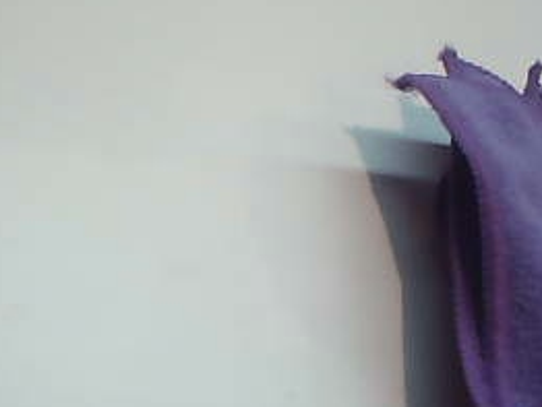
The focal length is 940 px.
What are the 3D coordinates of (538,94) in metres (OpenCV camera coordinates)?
(0.088, -0.036, 0.316)

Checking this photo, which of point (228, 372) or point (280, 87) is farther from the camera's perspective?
point (280, 87)

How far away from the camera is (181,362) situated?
0.706 ft

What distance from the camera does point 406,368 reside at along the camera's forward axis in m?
0.237

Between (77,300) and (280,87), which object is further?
(280,87)

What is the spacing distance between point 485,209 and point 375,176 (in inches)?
2.19

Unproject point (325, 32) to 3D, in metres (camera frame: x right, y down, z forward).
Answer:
(0.019, -0.058, 0.316)

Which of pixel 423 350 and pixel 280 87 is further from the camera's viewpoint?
pixel 280 87

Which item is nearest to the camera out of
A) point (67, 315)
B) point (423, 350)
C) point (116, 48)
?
point (67, 315)

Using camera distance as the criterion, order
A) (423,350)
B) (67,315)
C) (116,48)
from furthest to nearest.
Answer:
(116,48) → (423,350) → (67,315)

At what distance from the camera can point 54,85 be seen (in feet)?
0.841

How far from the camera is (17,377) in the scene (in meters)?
0.199

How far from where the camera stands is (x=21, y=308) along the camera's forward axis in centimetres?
20.9

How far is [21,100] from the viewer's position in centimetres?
24.9

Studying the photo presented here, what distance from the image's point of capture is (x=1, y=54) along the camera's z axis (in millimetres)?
257

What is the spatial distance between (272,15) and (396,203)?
8.2cm

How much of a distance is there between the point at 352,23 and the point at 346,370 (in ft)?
0.456

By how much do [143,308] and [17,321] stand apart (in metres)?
0.030

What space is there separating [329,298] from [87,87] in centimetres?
8.9

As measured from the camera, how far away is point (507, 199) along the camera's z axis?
22.8cm

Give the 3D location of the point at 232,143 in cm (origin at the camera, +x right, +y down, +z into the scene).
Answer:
(-1.1, -1.7, 26.6)

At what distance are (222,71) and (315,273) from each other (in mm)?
75

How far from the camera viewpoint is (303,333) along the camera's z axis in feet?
0.761
